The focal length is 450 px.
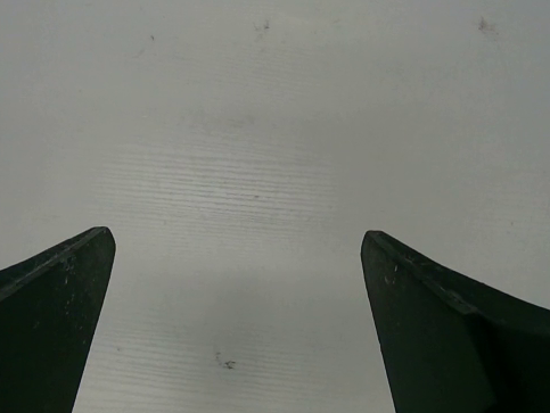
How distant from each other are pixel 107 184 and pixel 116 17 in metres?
0.140

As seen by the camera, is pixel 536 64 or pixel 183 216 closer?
pixel 183 216

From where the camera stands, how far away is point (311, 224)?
0.356 m

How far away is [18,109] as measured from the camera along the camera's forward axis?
0.341 m

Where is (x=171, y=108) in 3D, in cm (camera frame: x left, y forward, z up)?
(8.4, 35.3, 7.9)

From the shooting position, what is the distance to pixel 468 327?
3.13 inches

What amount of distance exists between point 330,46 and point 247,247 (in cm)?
18.2

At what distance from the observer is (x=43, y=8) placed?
35.0 cm

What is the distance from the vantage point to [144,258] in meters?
0.341

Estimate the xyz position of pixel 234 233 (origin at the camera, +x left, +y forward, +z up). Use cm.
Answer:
(3.2, 35.0, -2.1)

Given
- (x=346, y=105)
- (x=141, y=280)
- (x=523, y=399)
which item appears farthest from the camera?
(x=346, y=105)

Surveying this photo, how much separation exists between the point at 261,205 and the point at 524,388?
29.4cm

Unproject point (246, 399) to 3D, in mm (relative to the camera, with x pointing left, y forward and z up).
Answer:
(22, 340, -145)

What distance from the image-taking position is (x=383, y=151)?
36.7cm

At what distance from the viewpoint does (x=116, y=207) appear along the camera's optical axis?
1.123 feet

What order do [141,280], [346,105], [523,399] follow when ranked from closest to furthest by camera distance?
[523,399] < [141,280] < [346,105]

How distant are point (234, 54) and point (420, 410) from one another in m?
0.318

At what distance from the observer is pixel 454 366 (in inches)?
3.37

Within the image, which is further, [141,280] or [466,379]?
[141,280]

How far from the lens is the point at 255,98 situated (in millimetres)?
361

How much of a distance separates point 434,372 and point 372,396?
0.919ft

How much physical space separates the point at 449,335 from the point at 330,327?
272 mm

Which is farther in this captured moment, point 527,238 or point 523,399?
point 527,238
